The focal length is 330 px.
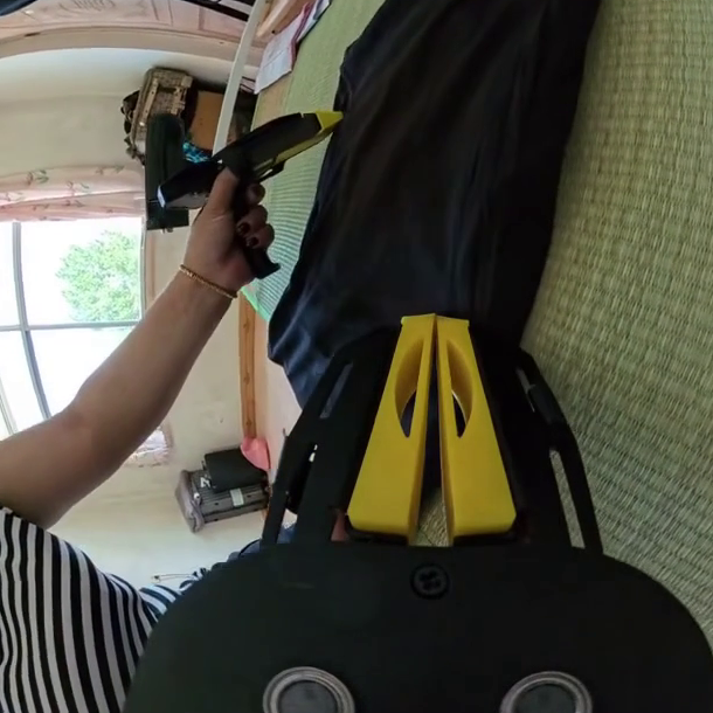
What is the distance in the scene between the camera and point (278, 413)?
278.6 centimetres

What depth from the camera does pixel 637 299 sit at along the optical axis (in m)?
0.095

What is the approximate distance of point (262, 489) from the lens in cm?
338.4

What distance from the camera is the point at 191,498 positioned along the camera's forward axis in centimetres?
307.4

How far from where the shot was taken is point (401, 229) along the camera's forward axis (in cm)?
20.1

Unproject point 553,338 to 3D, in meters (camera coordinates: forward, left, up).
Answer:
(0.130, -0.089, 0.007)

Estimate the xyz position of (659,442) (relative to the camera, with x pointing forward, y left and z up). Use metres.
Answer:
(0.092, -0.118, -0.039)

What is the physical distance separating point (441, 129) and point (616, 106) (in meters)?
0.099

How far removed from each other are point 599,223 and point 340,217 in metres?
0.206

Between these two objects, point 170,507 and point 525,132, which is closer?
point 525,132

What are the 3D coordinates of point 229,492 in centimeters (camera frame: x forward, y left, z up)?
(326.0, 137.5, -141.4)

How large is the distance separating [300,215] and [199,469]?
376.5 centimetres

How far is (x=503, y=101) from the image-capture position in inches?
4.24

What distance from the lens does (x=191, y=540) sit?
10.005 feet

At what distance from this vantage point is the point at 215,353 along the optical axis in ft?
9.766

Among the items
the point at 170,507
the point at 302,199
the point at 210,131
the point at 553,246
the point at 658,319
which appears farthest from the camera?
the point at 170,507

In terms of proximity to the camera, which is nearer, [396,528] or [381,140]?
[396,528]

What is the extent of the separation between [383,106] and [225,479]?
11.818 ft

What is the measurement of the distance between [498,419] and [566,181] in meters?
0.116

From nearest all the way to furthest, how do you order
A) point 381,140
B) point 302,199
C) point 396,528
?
1. point 396,528
2. point 381,140
3. point 302,199

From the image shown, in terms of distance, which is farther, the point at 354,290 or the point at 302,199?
the point at 302,199

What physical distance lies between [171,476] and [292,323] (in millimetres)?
3817

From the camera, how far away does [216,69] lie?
137.2 cm
